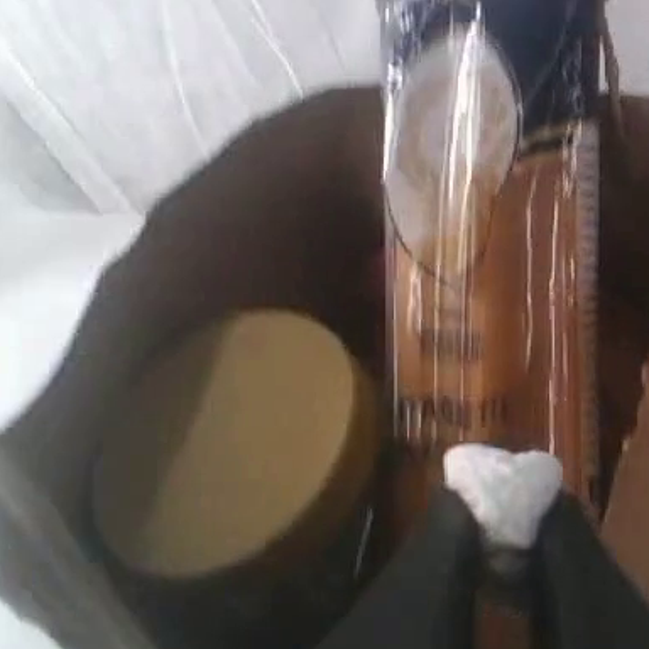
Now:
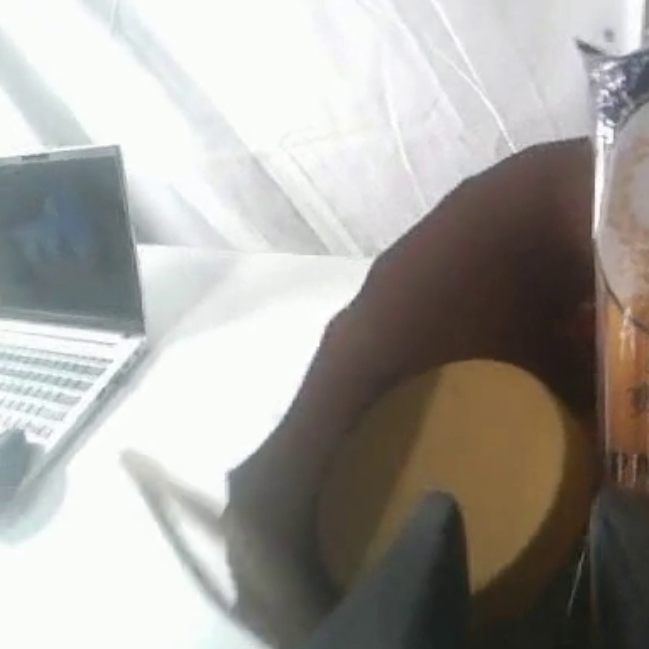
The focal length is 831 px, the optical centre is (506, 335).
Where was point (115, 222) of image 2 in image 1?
out of view
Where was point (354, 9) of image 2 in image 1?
out of view
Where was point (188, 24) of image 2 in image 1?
out of view
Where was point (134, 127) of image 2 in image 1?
out of view
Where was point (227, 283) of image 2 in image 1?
out of view
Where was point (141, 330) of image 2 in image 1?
out of view
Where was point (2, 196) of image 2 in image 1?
out of view
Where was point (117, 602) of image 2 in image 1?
out of view
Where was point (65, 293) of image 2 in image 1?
out of view
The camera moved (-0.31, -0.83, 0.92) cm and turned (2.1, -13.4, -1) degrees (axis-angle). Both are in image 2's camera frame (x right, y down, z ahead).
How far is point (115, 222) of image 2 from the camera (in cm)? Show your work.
In image 1: out of view, so can't triangulate
Depth by eye ≈ 82.1 cm
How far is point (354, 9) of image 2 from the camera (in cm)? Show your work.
In image 1: out of view, so can't triangulate
Depth by eye ≈ 73.3 cm
